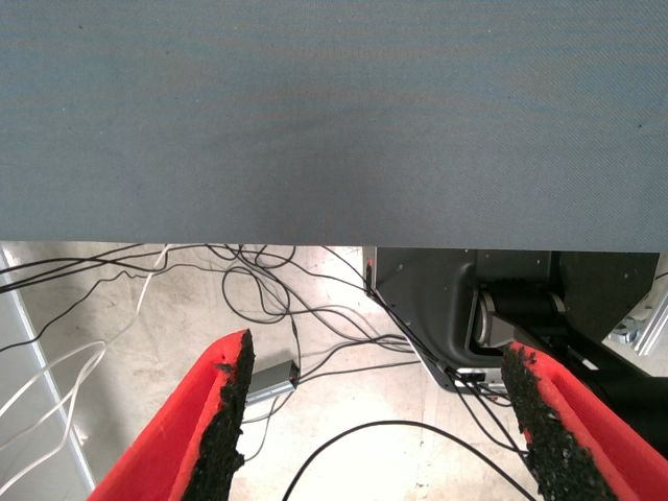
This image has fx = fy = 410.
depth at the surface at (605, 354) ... 691mm
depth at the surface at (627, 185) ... 213mm
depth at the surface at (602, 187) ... 214mm
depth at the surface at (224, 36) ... 186mm
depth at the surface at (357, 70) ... 191mm
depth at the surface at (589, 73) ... 191mm
